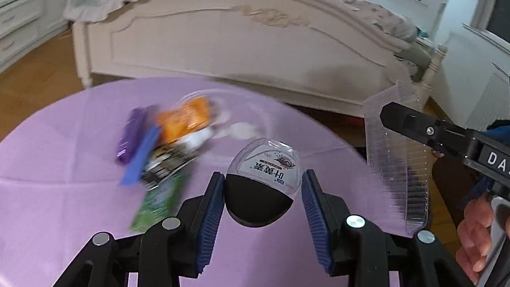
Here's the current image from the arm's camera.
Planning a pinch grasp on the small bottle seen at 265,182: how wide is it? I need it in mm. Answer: 37 millimeters
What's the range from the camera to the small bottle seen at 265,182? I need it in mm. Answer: 117 millimeters
